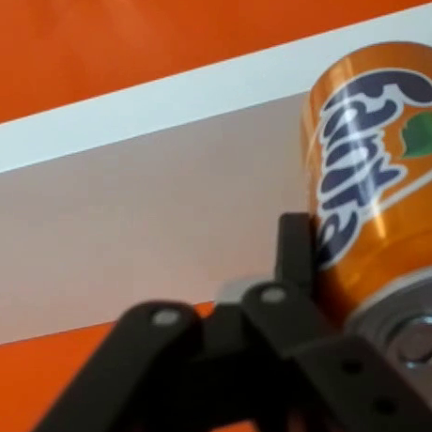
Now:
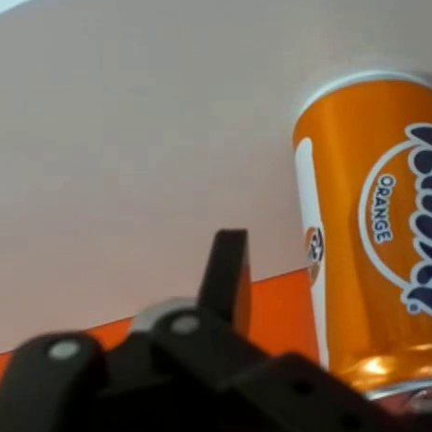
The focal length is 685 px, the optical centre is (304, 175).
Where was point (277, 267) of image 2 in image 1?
hidden
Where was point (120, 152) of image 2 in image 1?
[201, 209]
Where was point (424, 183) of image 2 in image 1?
moved
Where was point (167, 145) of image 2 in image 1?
[236, 206]
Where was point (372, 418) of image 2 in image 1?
on the gripper
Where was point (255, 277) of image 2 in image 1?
hidden
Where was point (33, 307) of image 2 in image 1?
[96, 304]
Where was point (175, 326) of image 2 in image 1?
on the gripper
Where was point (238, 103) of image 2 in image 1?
[294, 184]
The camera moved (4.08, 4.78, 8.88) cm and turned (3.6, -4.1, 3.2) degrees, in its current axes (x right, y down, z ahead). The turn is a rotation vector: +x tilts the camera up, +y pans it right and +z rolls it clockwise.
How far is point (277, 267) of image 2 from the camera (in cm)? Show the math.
Same point in image 1: hidden, so can't triangulate
Depth by eye: about 33.2 cm
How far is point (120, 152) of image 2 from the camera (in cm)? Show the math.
Same point in image 1: (201, 209)
Lens distortion: small
Corrected for the turn = (201, 209) rotated by (-3.6, 4.1, -3.2) degrees = (253, 256)
Disparity in x = 253 - 120 = 133 px
Pixels from centre = 253 - 304 = -51 px
Depth = (focal length * move right - pixels from centre * move ahead) / disparity = (685 * 4.08 - (-51) * 8.88) / 133 = (2794.8 - (-452.88)) / 133 = 3247.68 / 133 = 24.4 cm
